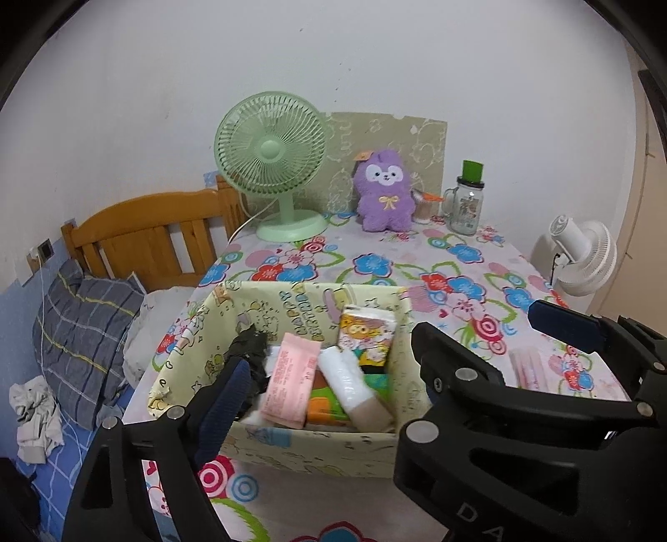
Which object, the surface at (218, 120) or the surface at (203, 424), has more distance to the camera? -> surface at (218, 120)
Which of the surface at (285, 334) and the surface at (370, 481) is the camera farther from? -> surface at (285, 334)
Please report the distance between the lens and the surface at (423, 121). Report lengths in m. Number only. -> 0.541
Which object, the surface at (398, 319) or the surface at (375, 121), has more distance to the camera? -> surface at (375, 121)
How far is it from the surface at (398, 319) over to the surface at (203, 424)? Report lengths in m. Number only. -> 0.186
